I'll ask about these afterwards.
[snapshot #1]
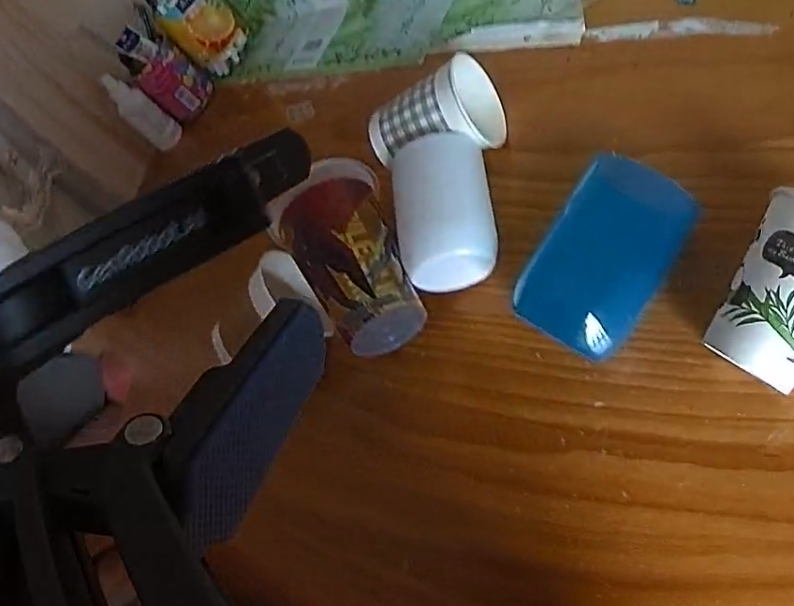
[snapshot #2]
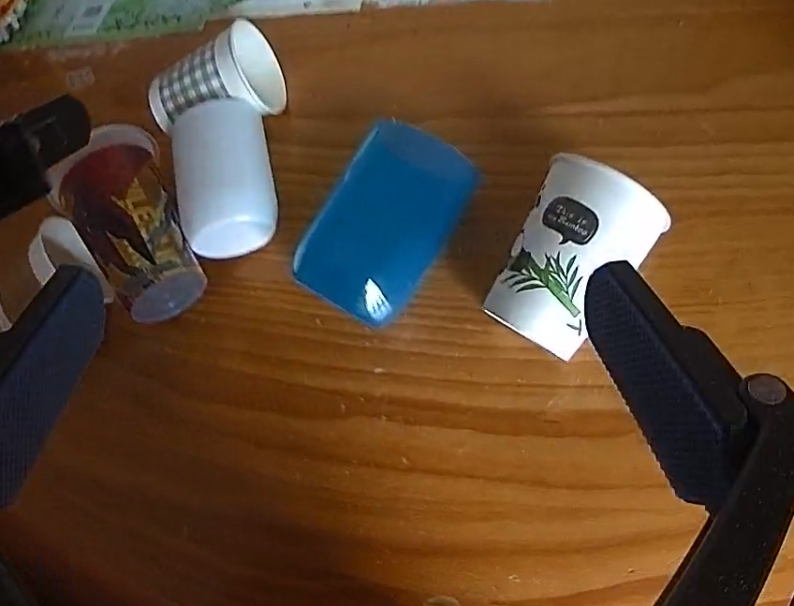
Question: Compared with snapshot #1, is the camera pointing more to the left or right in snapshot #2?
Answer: Right

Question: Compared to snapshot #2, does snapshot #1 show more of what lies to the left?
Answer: Yes

